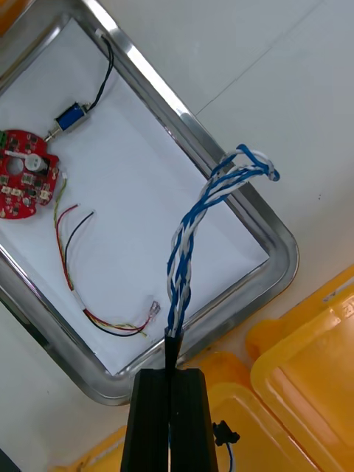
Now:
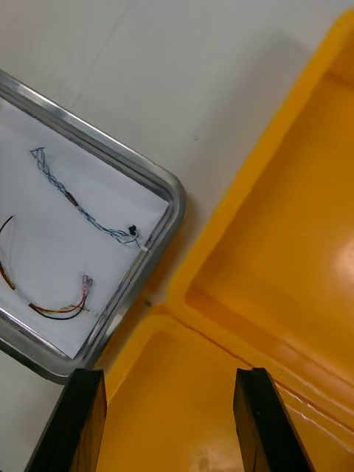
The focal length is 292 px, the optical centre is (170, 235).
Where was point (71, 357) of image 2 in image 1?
[112, 375]
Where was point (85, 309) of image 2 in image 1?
[142, 333]
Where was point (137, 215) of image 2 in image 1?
[229, 257]
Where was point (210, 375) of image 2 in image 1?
hidden
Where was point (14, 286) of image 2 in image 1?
[73, 286]
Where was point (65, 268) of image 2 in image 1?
[133, 285]
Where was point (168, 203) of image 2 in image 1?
[268, 257]
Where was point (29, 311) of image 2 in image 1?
[81, 316]
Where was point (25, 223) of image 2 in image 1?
[104, 225]
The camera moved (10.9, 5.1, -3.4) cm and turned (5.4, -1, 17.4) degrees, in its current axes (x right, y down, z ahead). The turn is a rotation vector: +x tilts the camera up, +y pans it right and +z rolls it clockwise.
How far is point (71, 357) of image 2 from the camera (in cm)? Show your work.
Match in image 1: (112, 375)
Lens distortion: small
With the camera's turn undone = (112, 375) rotated by (-5.4, 1, -17.4) degrees = (165, 421)
Parallax in x = 165 - 71 = 94 px
Pixels from centre = 165 - 170 = -5 px
Depth = (focal length * move right - pixels from centre * move ahead) / parallax = (292 * 10.9 - (-5) * (-3.4)) / 94 = (3182.8 - 17) / 94 = 3165.8 / 94 = 33.7 cm
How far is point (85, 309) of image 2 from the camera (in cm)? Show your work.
Match in image 1: (142, 333)
Lens distortion: small
With the camera's turn undone = (142, 333) rotated by (-5.4, 1, -17.4) degrees = (182, 368)
Parallax in x = 182 - 85 = 97 px
Pixels from centre = 182 - 170 = 12 px
Depth = (focal length * move right - pixels from centre * move ahead) / parallax = (292 * 10.9 - 12 * (-3.4)) / 97 = (3182.8 - (-40.8)) / 97 = 3223.6 / 97 = 33.2 cm
